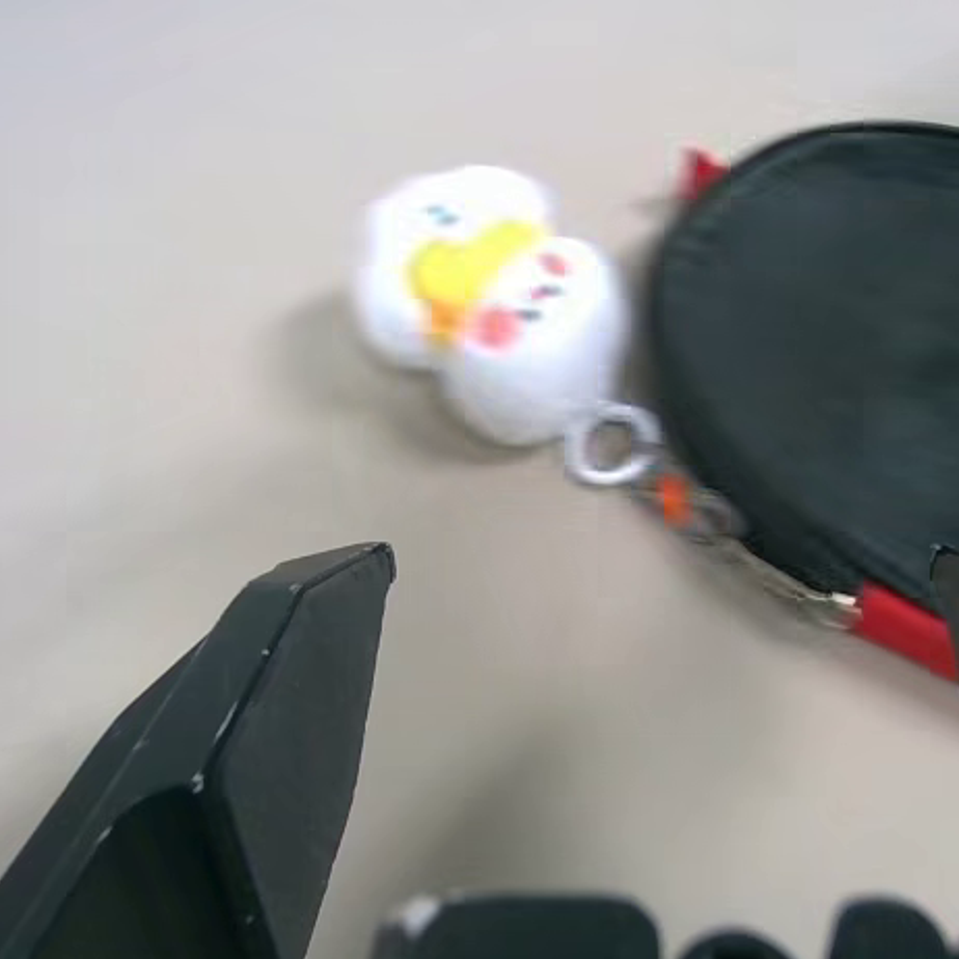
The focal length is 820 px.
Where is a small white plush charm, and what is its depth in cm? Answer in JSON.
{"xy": [495, 302], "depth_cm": 17.7}
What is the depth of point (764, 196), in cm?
23.6
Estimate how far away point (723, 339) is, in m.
0.20
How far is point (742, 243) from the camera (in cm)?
22.3
